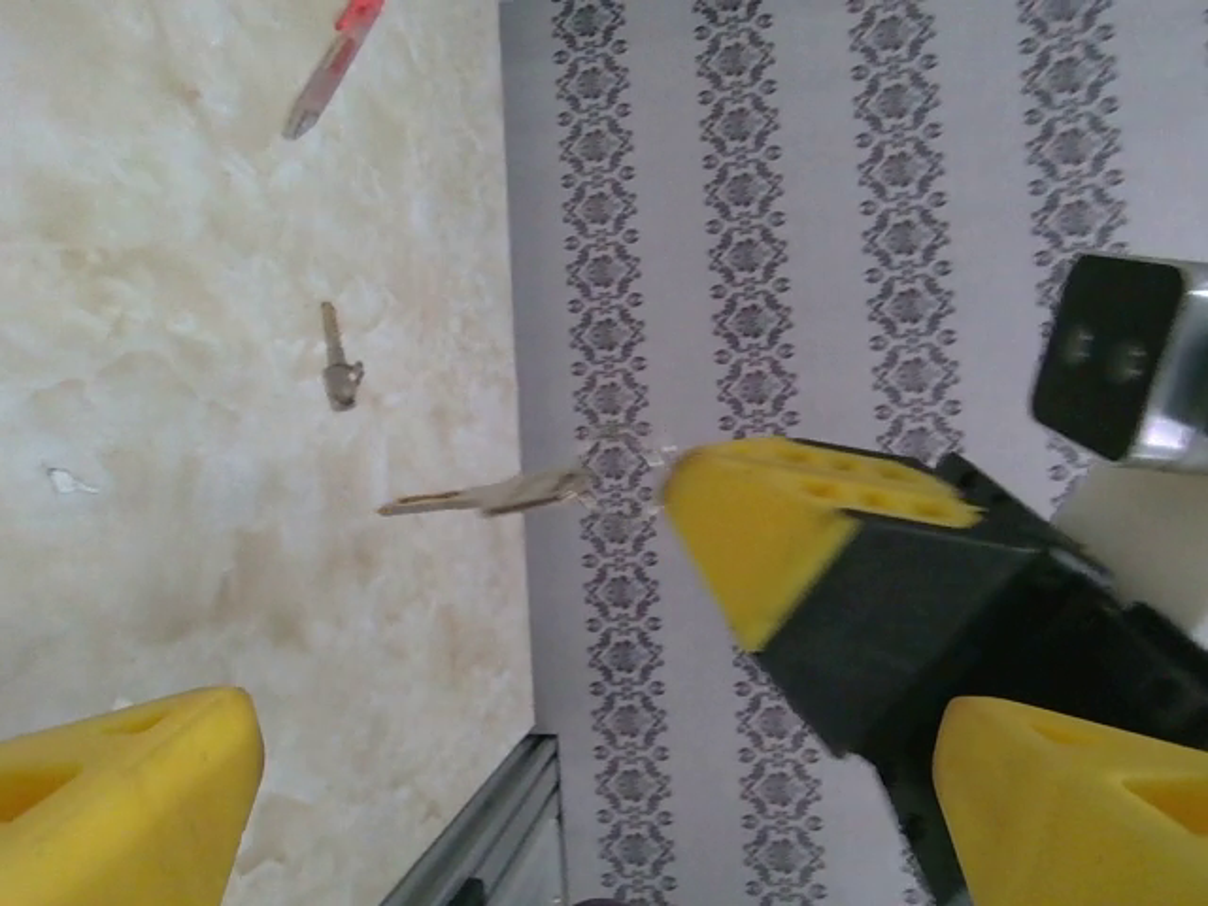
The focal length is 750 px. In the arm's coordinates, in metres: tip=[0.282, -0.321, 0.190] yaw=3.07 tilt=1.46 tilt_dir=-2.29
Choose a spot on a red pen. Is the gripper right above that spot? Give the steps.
Red pen: at (321, 89)
Going straight down, the gripper lands: left of the picture
Offset right in the picture ≈ 0.112 m
Offset up in the picture ≈ 0.305 m
Picture right, in the arm's axes = (cos(yaw), sin(yaw)) = (cos(3.07), sin(3.07)) = (-0.997, 0.072)
Picture up, in the arm's axes = (-sin(yaw), cos(yaw)) = (-0.072, -0.997)
Move = offset right * picture right + offset up * picture up = 0.112 * (-0.997, 0.072) + 0.305 * (-0.072, -0.997) = (-0.134, -0.296) m
New position = tip + move = (0.282, -0.321) + (-0.134, -0.296) = (0.148, -0.617) m
Length of the move = sqrt((-0.134)^2 + (-0.296)^2) = 0.325 m
Lined up (within 0.02 m)? 0.325 >= 0.02, so no
